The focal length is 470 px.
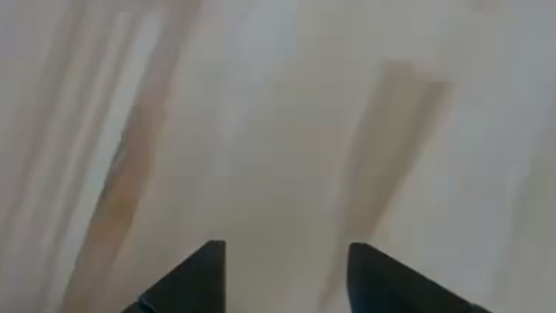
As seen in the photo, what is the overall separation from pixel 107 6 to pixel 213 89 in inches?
2.24

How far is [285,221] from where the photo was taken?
0.684 ft

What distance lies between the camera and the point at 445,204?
220mm

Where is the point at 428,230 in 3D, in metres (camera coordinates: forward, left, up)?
(0.218, -0.069, -0.034)

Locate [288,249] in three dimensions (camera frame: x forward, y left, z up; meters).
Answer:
(0.208, -0.004, -0.041)

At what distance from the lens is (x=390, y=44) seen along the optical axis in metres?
0.220

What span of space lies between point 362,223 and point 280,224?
0.037m

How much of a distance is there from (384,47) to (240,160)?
8.3 centimetres

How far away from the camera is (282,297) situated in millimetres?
206

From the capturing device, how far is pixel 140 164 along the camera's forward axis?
0.655 ft

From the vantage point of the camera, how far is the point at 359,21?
0.716ft

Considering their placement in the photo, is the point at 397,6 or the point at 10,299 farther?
the point at 397,6

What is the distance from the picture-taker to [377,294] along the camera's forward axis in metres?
0.087

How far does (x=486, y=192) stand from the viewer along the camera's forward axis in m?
0.224

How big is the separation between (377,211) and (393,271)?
0.127m

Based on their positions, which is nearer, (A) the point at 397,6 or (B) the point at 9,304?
(B) the point at 9,304

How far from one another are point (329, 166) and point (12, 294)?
0.479ft

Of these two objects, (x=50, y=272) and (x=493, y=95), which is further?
(x=493, y=95)

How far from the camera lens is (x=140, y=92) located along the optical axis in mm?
201

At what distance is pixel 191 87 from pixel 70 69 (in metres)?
0.051

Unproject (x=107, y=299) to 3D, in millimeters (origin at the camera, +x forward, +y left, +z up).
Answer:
(194, 73, -61)
